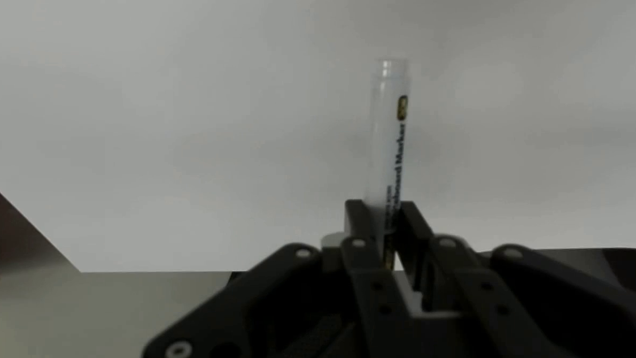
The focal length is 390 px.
<question>Which is nearer to us in this shot, the surface at (9, 42) or the surface at (211, 301)?</question>
<answer>That's the surface at (211, 301).</answer>
<question>Which is farther from the spot the photo was taken from, the surface at (625, 218) or the surface at (609, 30)?</question>
<answer>The surface at (625, 218).</answer>
<question>What distance is the surface at (151, 40) from the camera at? Use centimeters.</question>
<answer>About 29.7 centimetres from the camera.</answer>
<question>How far from the surface at (211, 301) is the surface at (615, 231)? Use centimeters.</question>
<answer>37.1 centimetres or so.</answer>
<question>Estimate how far from the lens the surface at (584, 42) is. Use centimeters.</question>
<answer>Looks like 24.3 centimetres.</answer>
<question>Check whether the distance from the camera to the surface at (615, 231) is below 17 centimetres.</question>
<answer>No</answer>
